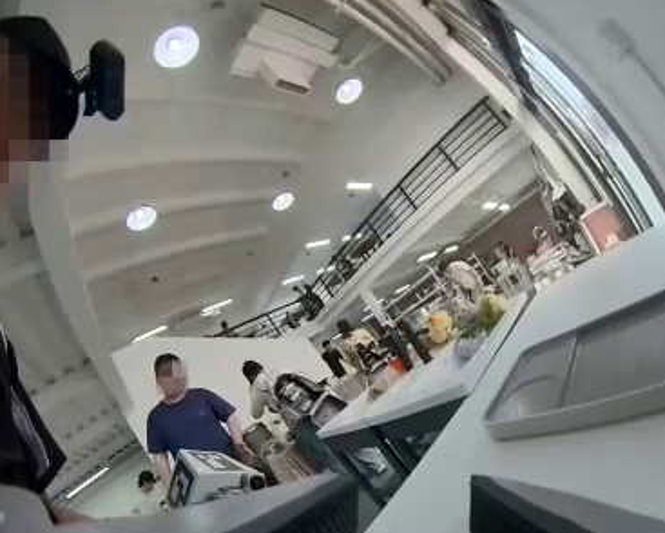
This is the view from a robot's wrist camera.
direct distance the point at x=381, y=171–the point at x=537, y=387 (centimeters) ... 623.6
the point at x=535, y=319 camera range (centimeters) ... 63.0
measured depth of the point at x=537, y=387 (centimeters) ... 28.6
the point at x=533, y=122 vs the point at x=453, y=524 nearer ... point at x=453, y=524
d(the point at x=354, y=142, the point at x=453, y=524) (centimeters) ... 631.8
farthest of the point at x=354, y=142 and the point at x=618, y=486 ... point at x=354, y=142
